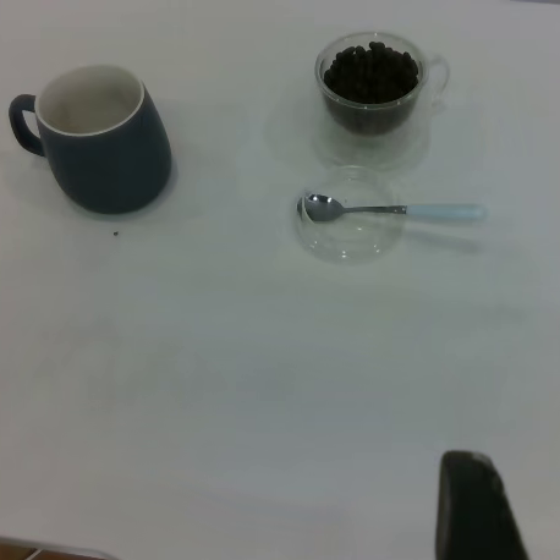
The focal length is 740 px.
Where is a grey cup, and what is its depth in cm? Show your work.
Pixel: (99, 140)
Opposite edges: (51, 167), (158, 113)
Span in pixels = √((158 − 51)² + (167 − 113)²) = 120 px
Physical span ≈ 9.2 cm
Distance from the camera = focal length × physical span / span in pixels = 740 × 9.2 / 120 = 56.7 cm
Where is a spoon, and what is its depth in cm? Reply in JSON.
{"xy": [395, 210], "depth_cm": 59.6}
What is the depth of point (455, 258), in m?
0.570
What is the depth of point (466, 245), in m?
0.577
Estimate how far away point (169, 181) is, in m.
0.622
